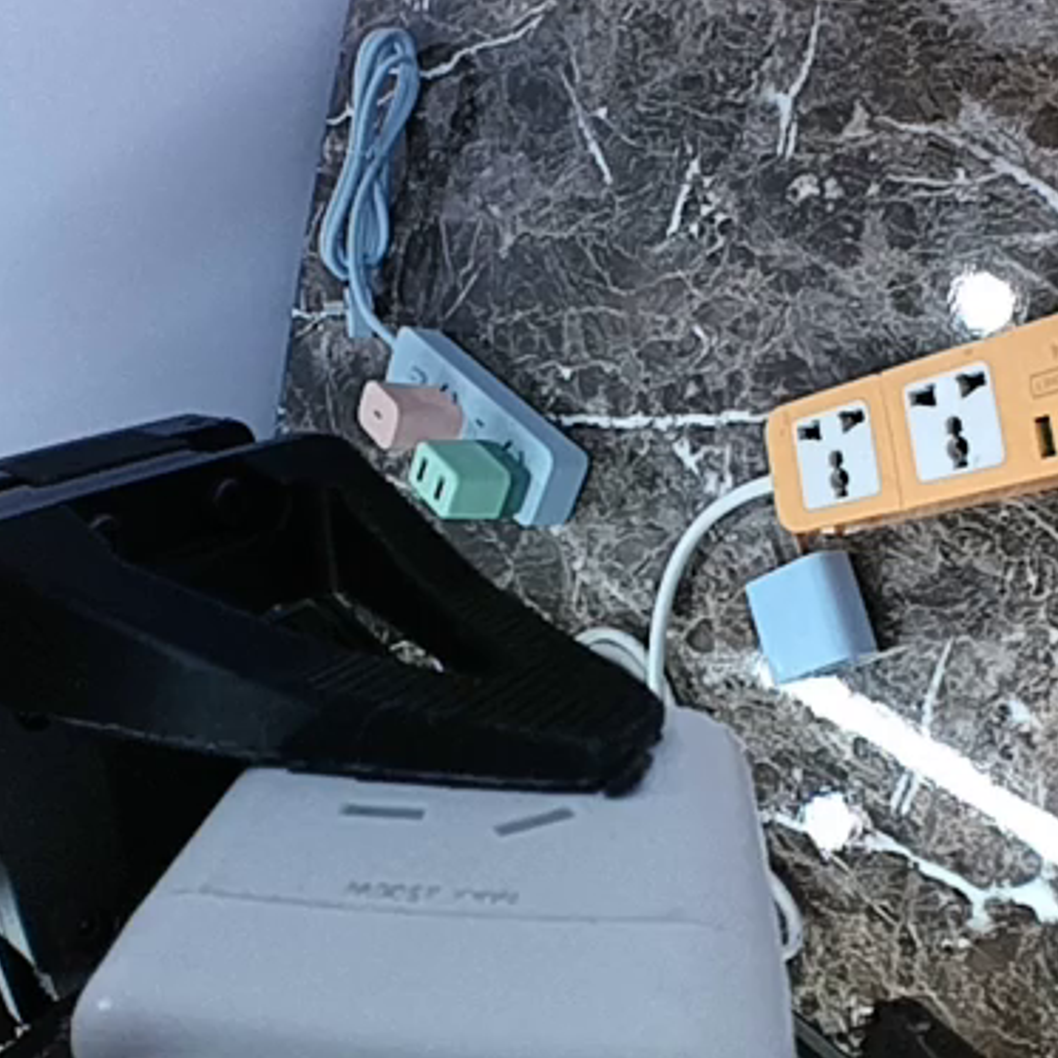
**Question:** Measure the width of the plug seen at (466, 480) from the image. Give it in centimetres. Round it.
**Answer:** Somewhere near 4 cm.

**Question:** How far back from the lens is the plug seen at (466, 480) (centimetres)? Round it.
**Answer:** 46 cm, roughly.

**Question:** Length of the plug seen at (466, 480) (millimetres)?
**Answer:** That's around 56 mm.

